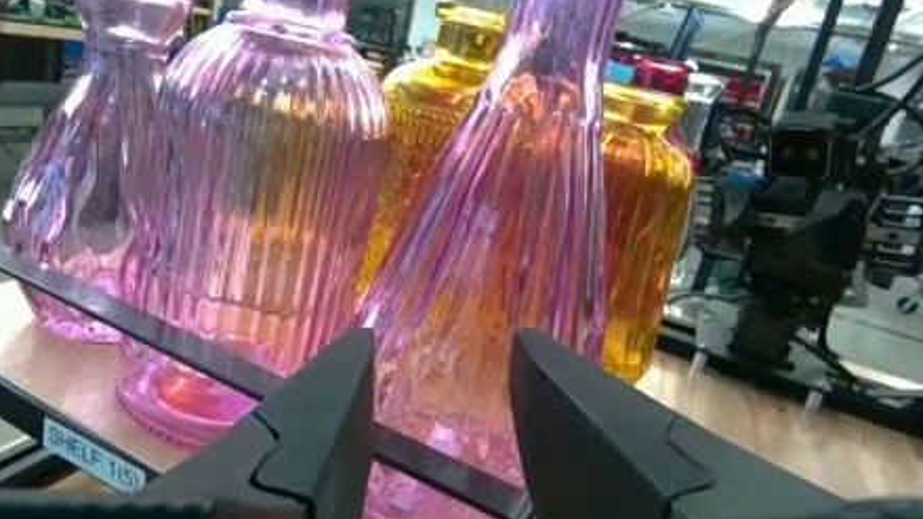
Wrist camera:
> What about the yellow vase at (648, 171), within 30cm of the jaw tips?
Yes.
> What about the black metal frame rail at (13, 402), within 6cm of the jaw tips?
No.
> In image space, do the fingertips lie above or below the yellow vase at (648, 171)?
Below.
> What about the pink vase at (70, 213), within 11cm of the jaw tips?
No.
